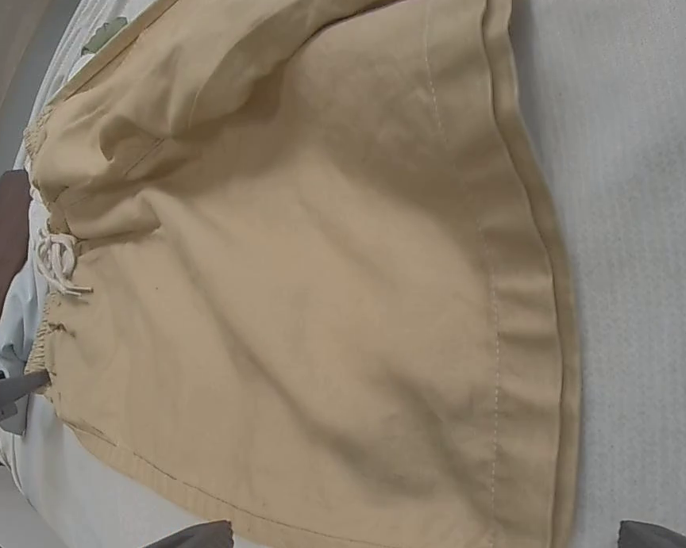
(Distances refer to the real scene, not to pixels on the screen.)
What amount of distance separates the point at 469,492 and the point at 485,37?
139 millimetres

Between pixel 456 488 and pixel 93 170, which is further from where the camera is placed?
pixel 93 170

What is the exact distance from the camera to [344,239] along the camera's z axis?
0.169 metres

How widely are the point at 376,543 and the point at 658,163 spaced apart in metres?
0.157

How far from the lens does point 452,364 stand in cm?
12.7

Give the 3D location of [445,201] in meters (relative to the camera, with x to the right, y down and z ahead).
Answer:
(0.033, -0.024, 0.134)

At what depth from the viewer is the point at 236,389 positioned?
7.81 inches

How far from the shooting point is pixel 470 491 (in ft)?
0.371

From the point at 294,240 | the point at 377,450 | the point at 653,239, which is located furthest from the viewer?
the point at 294,240

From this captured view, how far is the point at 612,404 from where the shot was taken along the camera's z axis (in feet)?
0.301

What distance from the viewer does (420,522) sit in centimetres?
12.2

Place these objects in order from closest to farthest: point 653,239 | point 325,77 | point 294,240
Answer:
point 653,239 < point 325,77 < point 294,240

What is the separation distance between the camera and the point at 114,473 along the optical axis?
0.917 feet

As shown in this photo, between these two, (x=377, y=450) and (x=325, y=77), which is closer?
(x=377, y=450)

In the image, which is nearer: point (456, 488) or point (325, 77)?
point (456, 488)

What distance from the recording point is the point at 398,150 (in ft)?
0.464

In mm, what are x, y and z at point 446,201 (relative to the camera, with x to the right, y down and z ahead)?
(34, -25, 134)

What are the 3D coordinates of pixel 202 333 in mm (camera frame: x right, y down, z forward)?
(-79, 32, 227)

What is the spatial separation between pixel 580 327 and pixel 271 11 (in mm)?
169

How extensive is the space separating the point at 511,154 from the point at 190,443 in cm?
21.5

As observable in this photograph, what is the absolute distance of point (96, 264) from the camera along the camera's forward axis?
13.53 inches

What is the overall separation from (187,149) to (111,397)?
0.195 metres

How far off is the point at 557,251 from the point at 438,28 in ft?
0.262
